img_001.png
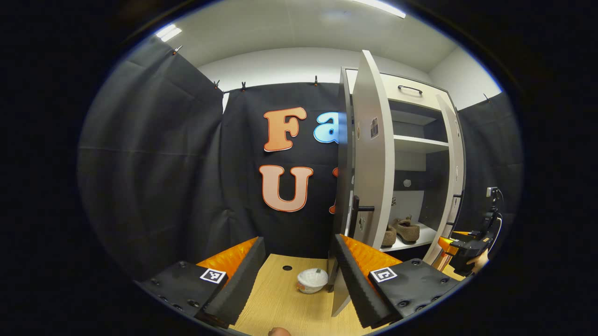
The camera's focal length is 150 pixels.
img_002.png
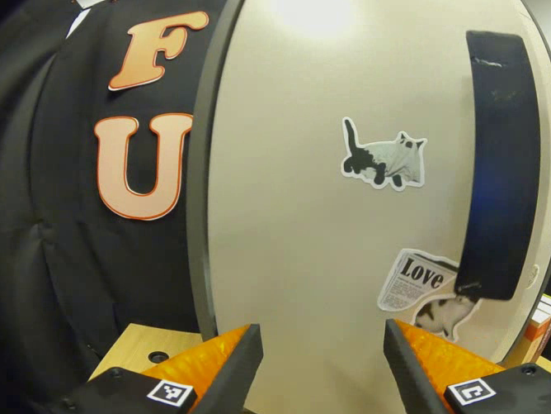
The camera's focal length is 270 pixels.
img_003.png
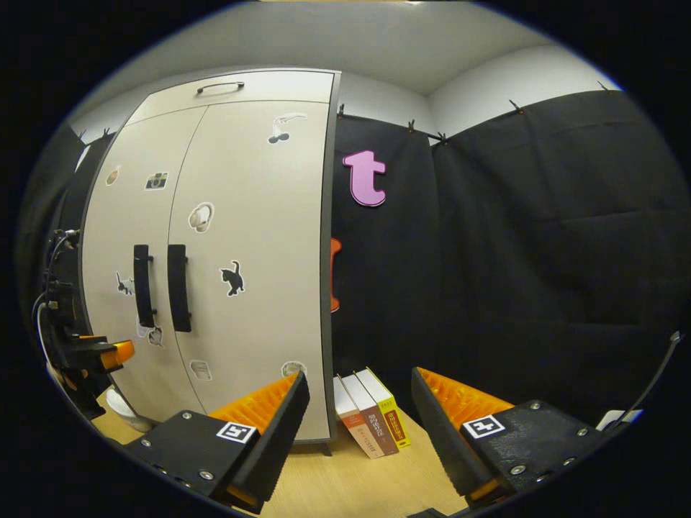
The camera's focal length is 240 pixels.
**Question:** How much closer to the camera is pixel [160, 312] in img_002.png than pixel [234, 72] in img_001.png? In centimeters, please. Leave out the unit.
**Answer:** 39.8

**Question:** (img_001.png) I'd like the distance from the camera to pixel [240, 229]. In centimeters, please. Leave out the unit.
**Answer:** 81.7

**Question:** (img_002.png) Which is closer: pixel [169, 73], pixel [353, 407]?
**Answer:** pixel [353, 407]

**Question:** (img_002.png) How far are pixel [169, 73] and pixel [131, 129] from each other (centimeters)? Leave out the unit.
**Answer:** 18.8

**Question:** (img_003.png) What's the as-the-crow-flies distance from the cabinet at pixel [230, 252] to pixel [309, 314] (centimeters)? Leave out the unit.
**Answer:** 16.0

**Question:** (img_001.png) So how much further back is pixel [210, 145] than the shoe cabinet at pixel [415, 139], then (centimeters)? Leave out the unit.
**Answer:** 40.1

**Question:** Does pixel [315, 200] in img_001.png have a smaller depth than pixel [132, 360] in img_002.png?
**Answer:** No

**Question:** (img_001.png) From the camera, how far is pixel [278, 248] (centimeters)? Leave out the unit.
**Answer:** 82.1

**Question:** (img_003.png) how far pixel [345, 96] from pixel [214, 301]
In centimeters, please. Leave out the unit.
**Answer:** 167.0

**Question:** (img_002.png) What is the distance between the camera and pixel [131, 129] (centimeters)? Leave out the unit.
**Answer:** 57.1

